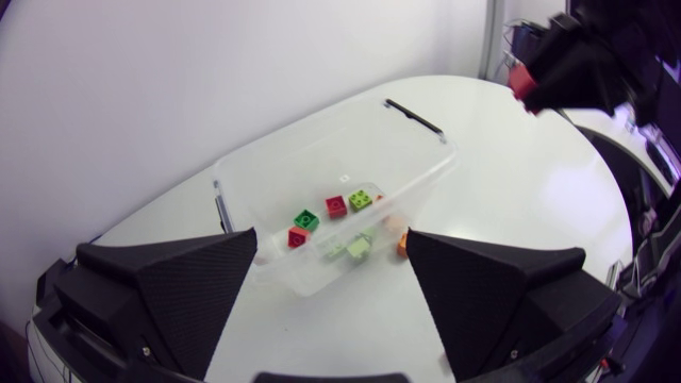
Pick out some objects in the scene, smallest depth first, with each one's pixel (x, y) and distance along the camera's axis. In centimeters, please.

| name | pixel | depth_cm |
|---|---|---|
| green toy brick | [332, 248] | 21.5 |
| lime green toy brick | [360, 249] | 31.0 |
| orange toy brick | [394, 223] | 31.5 |
| lime green toy brick | [306, 220] | 41.5 |
| lime green toy brick | [359, 200] | 42.2 |
| clear plastic container | [365, 168] | 46.0 |

